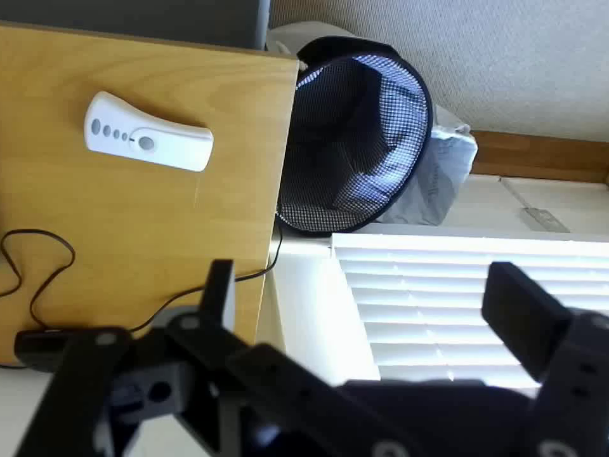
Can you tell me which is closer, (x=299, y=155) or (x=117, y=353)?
(x=117, y=353)

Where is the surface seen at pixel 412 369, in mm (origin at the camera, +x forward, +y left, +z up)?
(730, -165, -217)

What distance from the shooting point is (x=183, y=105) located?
49.1 centimetres

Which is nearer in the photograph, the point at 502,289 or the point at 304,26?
the point at 502,289

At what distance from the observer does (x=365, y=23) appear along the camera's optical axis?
3.609 ft

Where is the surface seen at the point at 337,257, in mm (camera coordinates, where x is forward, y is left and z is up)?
(910, -63, -56)

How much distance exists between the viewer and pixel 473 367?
2.454 feet

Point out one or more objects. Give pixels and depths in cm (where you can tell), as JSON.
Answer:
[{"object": "looped cable", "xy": [39, 231]}, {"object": "white remote control", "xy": [148, 132], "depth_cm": 46.7}]

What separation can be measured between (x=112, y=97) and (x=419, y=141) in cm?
66.7

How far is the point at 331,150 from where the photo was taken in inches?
41.87

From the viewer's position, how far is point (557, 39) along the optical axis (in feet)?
4.004

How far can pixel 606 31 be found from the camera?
123.3 cm

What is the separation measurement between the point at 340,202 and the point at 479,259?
1.004ft

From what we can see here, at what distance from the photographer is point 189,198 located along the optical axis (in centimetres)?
55.6

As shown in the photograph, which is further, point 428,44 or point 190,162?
point 428,44

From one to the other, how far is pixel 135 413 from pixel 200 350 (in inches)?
1.04

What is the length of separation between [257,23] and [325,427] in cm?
51.8

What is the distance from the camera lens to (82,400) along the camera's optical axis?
85mm
